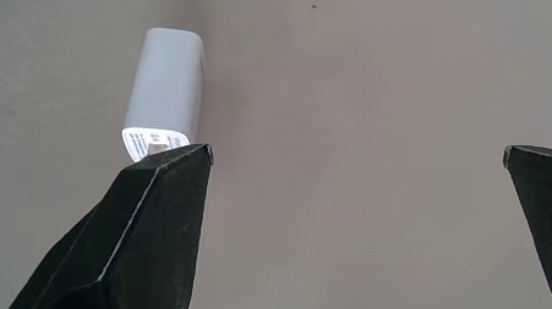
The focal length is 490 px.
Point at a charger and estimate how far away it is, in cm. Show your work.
Pixel: (164, 93)
Edge pixels: (133, 91), (199, 102)
Size in the image = √((199 - 133)² + (102 - 91)²) = 67 px
True size ≈ 2.6 cm
Distance from the camera = focal length × true size / size in the image = 490 × 2.6 / 67 = 19.0 cm
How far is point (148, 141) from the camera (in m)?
0.182
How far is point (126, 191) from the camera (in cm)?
7.1
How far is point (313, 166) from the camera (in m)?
0.215
